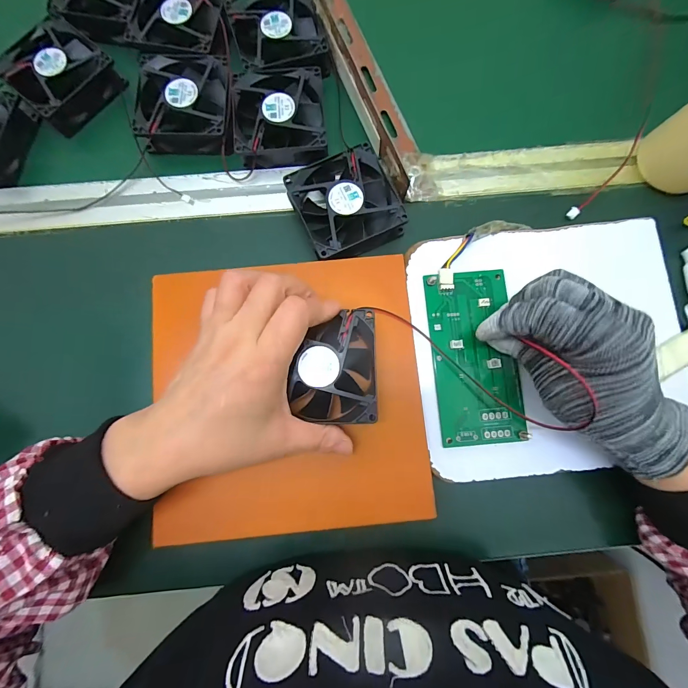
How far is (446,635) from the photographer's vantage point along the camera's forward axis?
180 mm

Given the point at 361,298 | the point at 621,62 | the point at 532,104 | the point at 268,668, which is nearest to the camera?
the point at 268,668

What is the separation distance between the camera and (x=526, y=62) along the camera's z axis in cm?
43.9

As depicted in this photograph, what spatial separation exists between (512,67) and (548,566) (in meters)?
1.013

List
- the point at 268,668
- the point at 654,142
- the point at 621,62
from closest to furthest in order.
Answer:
the point at 268,668
the point at 654,142
the point at 621,62

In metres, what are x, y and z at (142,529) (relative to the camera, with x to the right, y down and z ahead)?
(-0.143, 0.132, 0.241)

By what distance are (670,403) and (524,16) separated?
0.483 metres

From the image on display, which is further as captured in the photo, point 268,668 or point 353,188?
point 353,188

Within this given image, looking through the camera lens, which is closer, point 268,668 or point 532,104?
point 268,668

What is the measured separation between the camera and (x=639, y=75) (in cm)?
36.1

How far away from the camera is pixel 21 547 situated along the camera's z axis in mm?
182

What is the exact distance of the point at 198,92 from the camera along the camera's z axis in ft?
0.980

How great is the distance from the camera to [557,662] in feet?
0.576

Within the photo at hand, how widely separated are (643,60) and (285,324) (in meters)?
0.476

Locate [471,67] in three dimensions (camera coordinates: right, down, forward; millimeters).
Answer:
(182, -395, 483)

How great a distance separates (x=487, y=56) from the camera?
46.3 centimetres

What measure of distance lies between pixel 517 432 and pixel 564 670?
13.1cm

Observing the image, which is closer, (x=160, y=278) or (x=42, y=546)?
(x=42, y=546)

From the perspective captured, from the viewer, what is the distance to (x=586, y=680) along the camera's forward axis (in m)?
0.173

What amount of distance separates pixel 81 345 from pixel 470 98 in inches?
29.67

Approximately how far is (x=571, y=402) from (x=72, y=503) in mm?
293

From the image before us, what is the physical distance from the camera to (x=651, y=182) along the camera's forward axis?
0.303m

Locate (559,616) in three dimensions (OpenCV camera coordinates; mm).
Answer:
(128, 162, 202)
